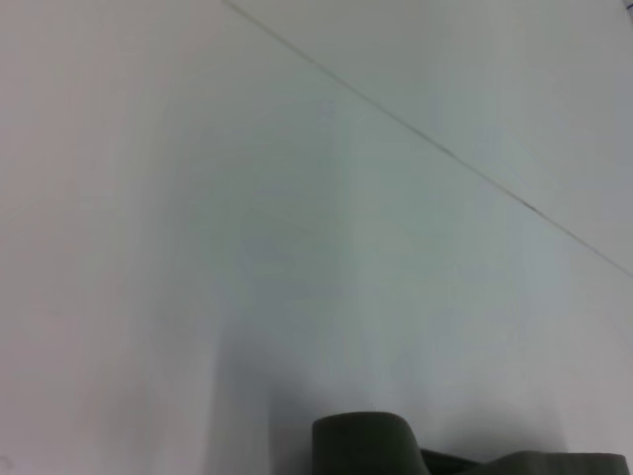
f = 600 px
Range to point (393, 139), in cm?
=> ~37.3 cm
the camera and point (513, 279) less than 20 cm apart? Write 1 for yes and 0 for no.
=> 0
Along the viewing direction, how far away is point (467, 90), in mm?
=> ~472 mm
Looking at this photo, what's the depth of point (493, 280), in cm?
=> ~39.9 cm
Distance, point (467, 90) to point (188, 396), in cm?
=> ~35.0 cm
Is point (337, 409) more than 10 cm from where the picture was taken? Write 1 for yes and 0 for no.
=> 1
